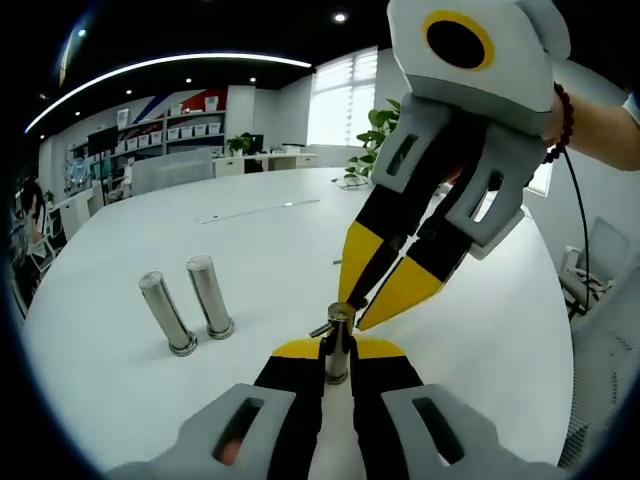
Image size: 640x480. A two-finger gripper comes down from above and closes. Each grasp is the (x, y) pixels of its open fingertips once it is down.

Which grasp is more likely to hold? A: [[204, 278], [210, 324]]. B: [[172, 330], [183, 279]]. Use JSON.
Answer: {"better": "A", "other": "slips"}

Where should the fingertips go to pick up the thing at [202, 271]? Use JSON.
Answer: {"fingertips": [[189, 295], [232, 292]]}

